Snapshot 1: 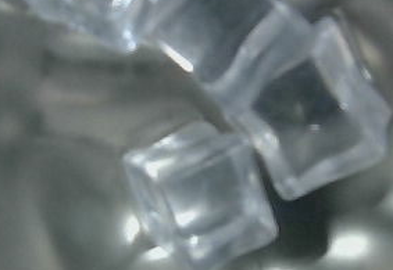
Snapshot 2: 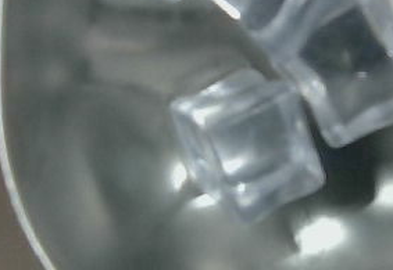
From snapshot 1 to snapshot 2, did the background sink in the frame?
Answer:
no
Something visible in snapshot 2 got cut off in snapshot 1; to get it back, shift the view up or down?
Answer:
down
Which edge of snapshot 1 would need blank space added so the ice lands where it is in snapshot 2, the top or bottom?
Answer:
bottom
